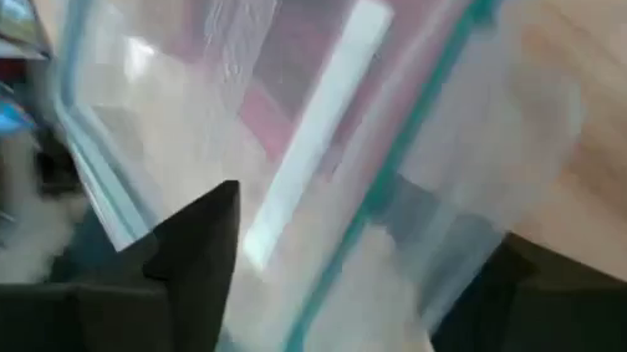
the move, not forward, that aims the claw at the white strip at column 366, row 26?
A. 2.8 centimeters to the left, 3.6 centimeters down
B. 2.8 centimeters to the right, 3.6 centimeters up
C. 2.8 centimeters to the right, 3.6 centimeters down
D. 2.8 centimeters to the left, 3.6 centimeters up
B
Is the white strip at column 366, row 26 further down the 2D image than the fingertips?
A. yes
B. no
B
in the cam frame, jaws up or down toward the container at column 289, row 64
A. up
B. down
A
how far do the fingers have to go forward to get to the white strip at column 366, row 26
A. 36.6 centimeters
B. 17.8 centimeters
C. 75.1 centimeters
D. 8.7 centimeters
D
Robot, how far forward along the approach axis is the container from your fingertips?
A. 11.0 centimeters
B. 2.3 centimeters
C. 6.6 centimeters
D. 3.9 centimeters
A
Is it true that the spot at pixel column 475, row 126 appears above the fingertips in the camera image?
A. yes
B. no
A
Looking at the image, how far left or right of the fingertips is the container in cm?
0.5 centimeters to the left
